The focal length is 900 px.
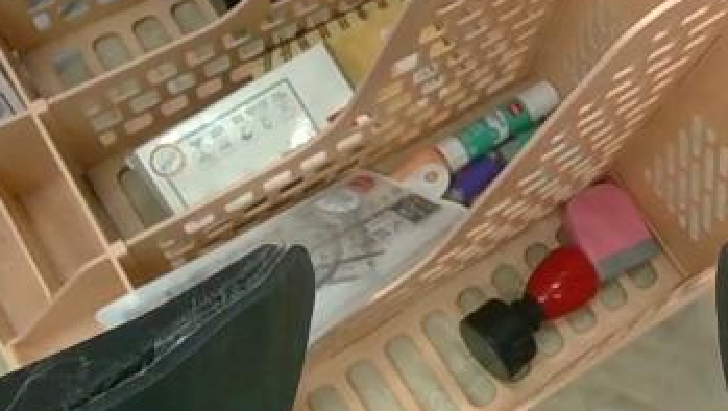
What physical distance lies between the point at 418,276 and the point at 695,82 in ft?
0.525

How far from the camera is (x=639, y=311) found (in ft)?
1.670

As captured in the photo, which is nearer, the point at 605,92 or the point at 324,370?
the point at 605,92

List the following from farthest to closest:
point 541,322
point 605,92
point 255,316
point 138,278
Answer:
point 541,322 → point 138,278 → point 605,92 → point 255,316

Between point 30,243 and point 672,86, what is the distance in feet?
1.038

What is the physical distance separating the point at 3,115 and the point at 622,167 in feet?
1.113

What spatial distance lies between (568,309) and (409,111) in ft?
0.457

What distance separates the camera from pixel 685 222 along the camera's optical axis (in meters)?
0.471

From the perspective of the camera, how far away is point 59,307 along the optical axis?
44.9 cm

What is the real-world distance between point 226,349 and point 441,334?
1.312ft

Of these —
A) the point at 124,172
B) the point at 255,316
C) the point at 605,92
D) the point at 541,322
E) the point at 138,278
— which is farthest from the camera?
the point at 124,172

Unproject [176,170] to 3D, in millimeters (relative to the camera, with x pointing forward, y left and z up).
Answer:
(487, 92, 19)

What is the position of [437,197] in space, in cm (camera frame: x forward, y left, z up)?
(49.7, -4.1, 0.5)

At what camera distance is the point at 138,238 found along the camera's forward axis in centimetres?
43.1

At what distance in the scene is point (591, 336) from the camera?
1.659ft

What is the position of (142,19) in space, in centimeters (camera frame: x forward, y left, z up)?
(56.1, 12.8, 11.1)

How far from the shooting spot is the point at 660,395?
50.3 centimetres

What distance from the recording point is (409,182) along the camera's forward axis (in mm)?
510

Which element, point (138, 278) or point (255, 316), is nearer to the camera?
point (255, 316)

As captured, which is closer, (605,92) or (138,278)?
(605,92)

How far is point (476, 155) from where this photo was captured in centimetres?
52.5

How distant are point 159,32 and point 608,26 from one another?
271 mm

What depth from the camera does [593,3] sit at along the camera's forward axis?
17.25 inches
